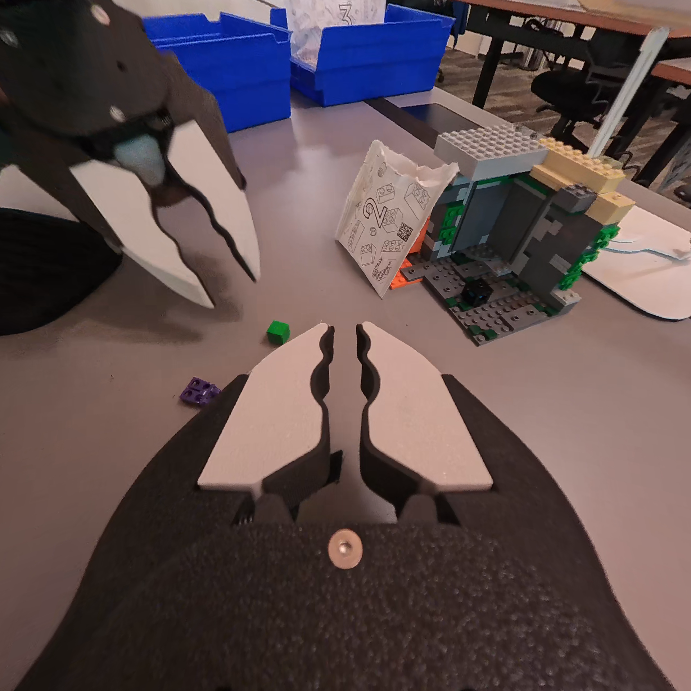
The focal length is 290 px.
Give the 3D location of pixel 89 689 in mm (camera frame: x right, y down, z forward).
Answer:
(-32, 43, 36)

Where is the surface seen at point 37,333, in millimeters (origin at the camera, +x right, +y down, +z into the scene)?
(-231, -9, 218)

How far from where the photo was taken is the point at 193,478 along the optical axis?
65mm

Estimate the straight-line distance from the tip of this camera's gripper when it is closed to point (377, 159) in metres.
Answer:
0.162

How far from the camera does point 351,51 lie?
48.7cm

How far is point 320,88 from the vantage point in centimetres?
50.8

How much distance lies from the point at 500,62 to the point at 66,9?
565.4 cm

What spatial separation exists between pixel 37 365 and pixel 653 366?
0.445 m

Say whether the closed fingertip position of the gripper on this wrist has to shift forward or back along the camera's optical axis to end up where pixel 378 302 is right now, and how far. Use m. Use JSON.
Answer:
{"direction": "forward", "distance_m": 0.104}

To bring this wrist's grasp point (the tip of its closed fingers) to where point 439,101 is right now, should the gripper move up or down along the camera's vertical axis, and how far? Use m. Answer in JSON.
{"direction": "up", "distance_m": 0.476}

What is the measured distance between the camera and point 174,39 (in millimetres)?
479

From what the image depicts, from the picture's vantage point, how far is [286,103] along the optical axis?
0.476 metres

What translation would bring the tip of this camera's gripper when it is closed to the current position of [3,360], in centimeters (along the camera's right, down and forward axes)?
(-24.0, 1.9, 5.9)

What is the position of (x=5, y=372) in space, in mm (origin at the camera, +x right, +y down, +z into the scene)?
(-233, 18, 198)

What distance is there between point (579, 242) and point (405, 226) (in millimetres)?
125

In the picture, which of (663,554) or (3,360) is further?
(3,360)

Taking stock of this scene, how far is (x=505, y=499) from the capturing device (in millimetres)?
61

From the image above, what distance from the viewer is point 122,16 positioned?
0.471 ft

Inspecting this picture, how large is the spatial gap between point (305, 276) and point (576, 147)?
250.9 centimetres

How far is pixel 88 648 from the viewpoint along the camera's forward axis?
0.130ft

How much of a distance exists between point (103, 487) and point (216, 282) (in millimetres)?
166

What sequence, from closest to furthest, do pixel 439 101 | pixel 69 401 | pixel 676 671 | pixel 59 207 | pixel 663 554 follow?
pixel 676 671, pixel 663 554, pixel 69 401, pixel 59 207, pixel 439 101

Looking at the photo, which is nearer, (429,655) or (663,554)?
(429,655)

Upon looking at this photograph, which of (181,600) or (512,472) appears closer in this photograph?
(181,600)

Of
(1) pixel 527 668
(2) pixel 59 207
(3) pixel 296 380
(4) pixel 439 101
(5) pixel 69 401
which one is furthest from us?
(4) pixel 439 101

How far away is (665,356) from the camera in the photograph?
223 millimetres

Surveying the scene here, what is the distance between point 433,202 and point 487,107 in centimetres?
368.9
